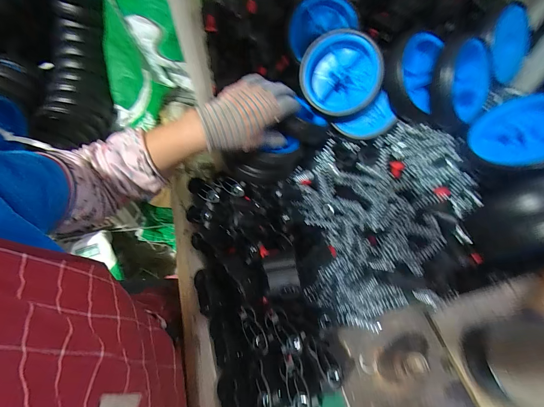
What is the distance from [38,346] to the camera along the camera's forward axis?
0.183 metres

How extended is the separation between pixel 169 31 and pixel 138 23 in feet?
0.273

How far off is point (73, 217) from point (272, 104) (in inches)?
11.41

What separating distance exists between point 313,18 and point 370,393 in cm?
58.2

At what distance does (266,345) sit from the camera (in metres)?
0.324

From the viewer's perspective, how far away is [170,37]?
550 mm

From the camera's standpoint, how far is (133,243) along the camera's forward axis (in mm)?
887

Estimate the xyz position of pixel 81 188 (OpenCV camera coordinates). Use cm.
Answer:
(-23.7, -1.9, 32.4)

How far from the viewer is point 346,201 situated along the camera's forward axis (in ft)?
1.377

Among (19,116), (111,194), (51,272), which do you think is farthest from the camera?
(19,116)

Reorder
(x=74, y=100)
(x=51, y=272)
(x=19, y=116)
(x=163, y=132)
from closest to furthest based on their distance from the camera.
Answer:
(x=51, y=272) < (x=163, y=132) < (x=19, y=116) < (x=74, y=100)

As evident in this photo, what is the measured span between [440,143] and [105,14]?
2.545ft

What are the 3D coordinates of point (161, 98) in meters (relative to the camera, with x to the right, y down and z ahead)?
(-0.268, -0.254, 0.628)

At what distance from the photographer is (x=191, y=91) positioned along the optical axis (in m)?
0.662

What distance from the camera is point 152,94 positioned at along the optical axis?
24.41 inches

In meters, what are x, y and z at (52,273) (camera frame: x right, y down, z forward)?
(-0.194, 0.062, 0.229)

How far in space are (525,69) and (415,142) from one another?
25.9cm

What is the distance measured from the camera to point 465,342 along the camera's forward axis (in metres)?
0.182

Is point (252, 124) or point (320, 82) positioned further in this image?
point (320, 82)

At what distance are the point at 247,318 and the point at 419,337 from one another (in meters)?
0.240

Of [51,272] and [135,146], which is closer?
[51,272]

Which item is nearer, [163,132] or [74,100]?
[163,132]

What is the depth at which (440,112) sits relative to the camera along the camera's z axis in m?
0.401
